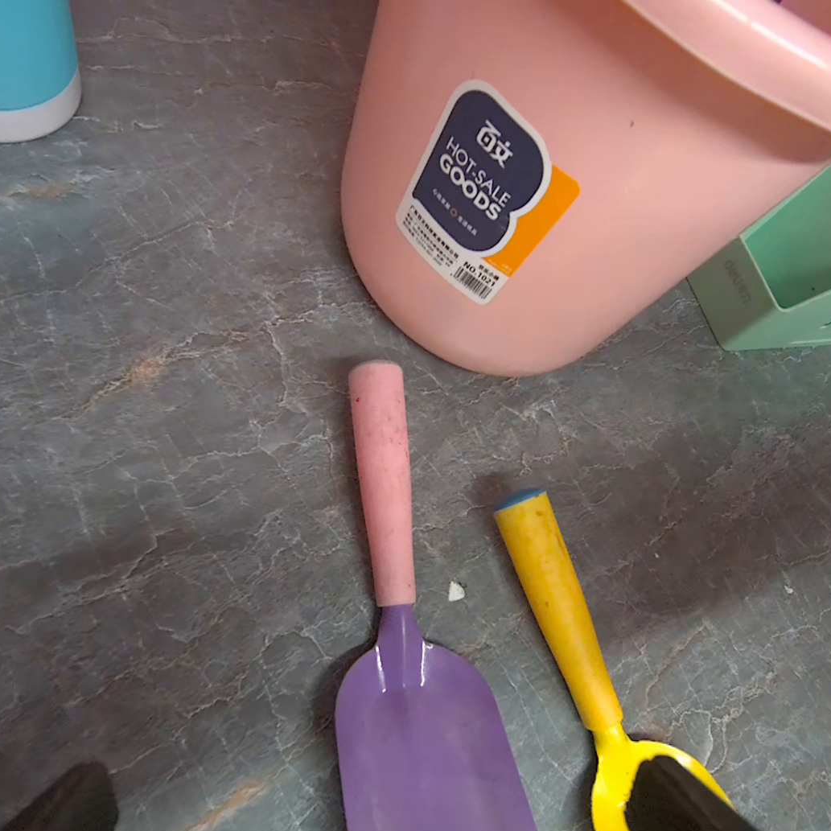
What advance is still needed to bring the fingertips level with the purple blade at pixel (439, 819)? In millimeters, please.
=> 65mm
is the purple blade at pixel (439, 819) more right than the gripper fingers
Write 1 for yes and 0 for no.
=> 1
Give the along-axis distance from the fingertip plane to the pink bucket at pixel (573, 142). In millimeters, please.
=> 132mm
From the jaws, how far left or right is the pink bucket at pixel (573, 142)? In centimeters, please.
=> 6.3cm to the right
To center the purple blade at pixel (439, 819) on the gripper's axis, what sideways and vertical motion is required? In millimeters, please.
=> 25mm to the right, 109mm down
